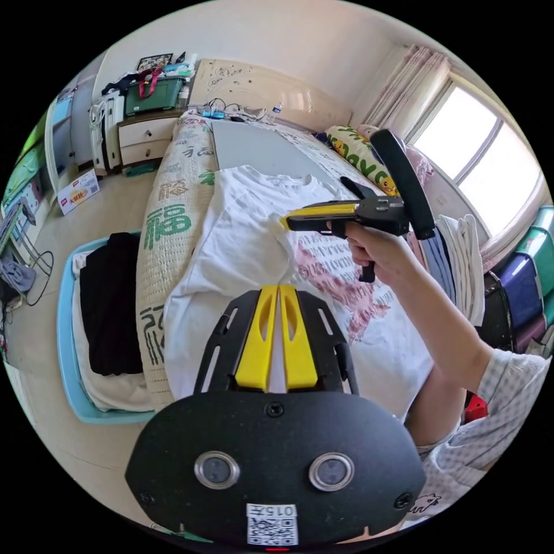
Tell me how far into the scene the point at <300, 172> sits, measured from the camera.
Approximately 23.0 in.
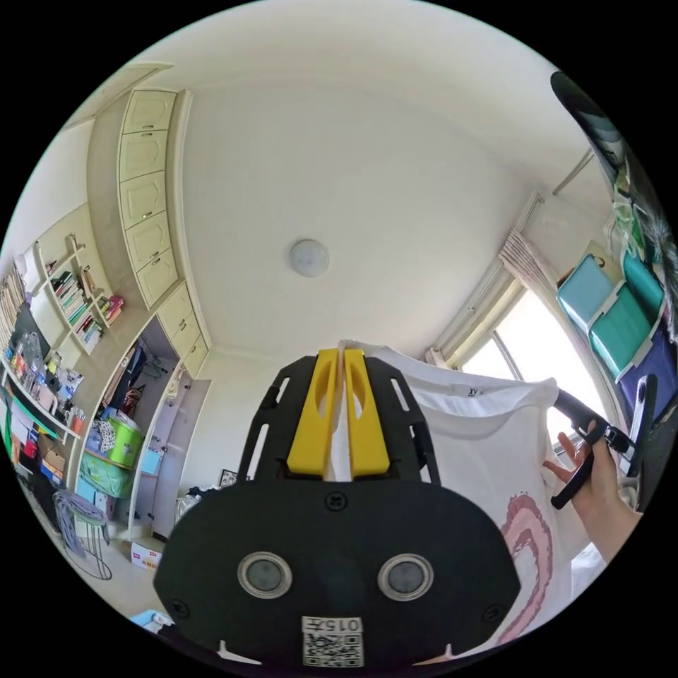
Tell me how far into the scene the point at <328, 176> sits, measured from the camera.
Approximately 58.9 in.
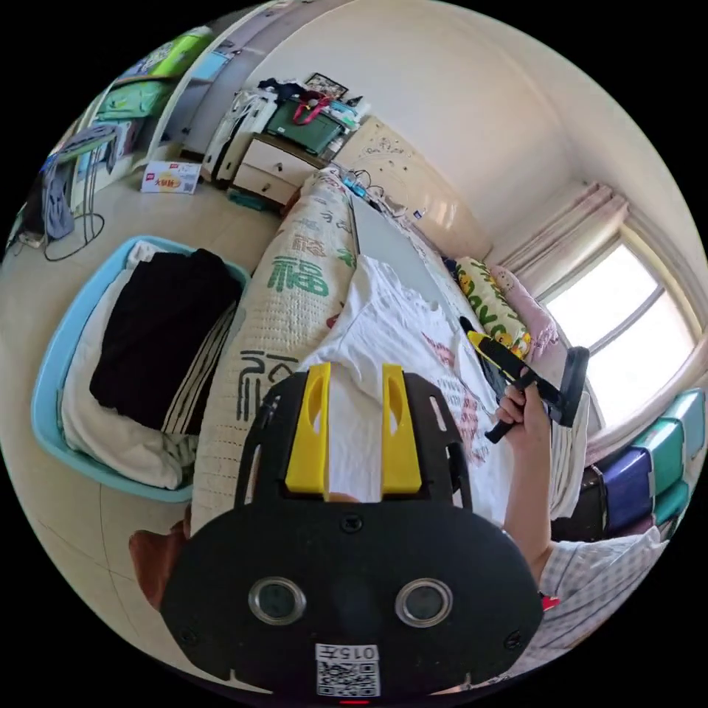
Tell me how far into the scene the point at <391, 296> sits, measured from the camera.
Approximately 18.1 in.
